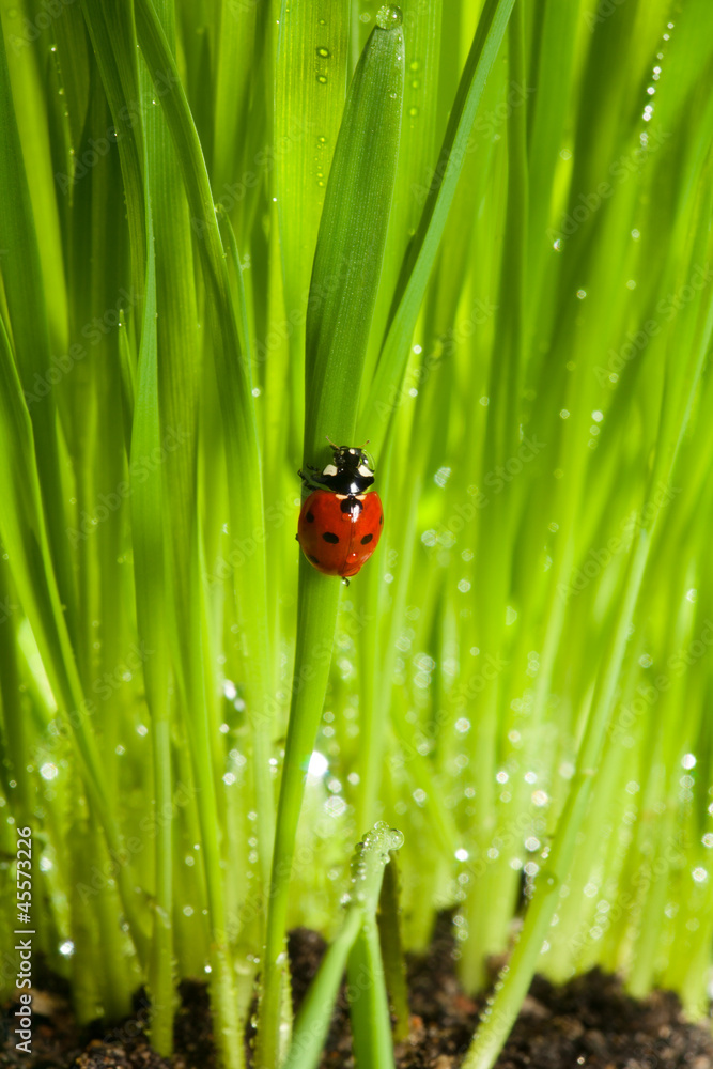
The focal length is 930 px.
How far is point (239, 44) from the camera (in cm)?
5.5
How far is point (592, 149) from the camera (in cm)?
6.2
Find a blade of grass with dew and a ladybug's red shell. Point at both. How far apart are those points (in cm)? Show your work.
Blade of grass with dew: at (157, 663), depth ≈ 6.0 cm
Ladybug's red shell: at (340, 530), depth ≈ 5.3 cm
Offset in the image plane ≈ 1.5 cm
Depth offset = 6.0 - 5.3 = 0.7 cm
Distance = √(offset in the image plane² + depth offset²) = √(1.5² + 0.7²) = 1.7 cm
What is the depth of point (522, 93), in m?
0.058
